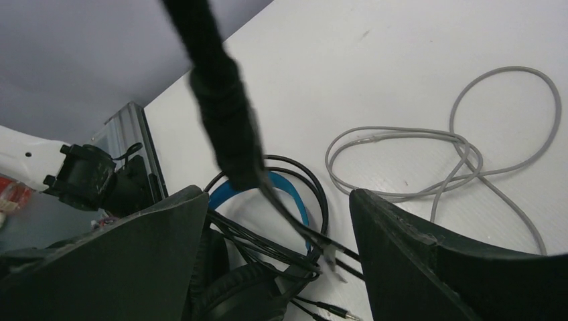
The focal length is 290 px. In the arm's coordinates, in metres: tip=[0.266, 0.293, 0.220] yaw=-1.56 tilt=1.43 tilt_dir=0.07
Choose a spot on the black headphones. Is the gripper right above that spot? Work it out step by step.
Black headphones: pixel (237, 294)
Where the gripper would land: (361, 267)
Error right in the image: about -0.100 m
Error up in the image: about -0.032 m
Image right, in the arm's axes = (cos(yaw), sin(yaw)) = (cos(-1.56), sin(-1.56)) = (0.011, -1.000)
Image up, in the arm's axes = (-sin(yaw), cos(yaw)) = (1.000, 0.011)
Move = error right * image right + error up * image up = -0.100 * (0.011, -1.000) + (-0.032) * (1.000, 0.011) = (-0.033, 0.100) m
Goal = tip + move = (0.266, 0.293) + (-0.033, 0.100) = (0.233, 0.393) m
Length of the move = sqrt((-0.033)^2 + 0.100^2) = 0.105 m
Lined up (within 0.02 m)? 0.105 >= 0.02, so no
